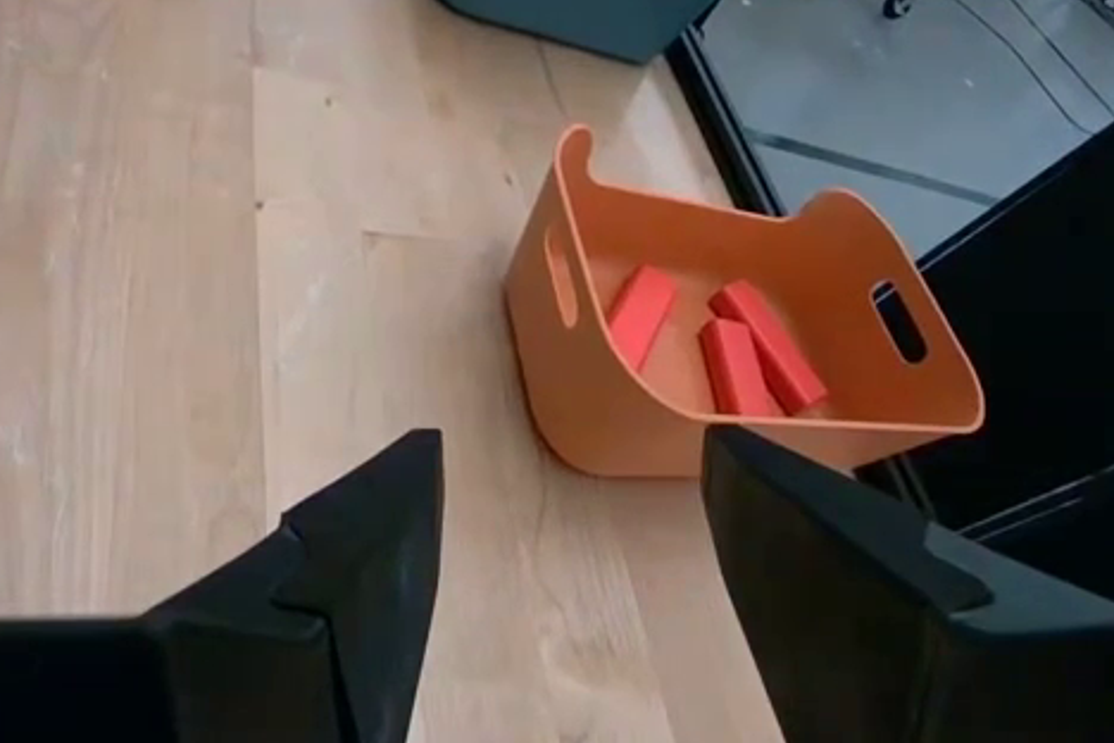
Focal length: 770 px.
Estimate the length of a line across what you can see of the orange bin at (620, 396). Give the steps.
Physical span ≈ 22.0 cm
Edges: (505, 279), (983, 399)
Span in the image = √((983 - 505)² + (399 - 279)²) = 493 px
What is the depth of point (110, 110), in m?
0.33
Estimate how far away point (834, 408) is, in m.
0.41
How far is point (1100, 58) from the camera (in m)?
4.87
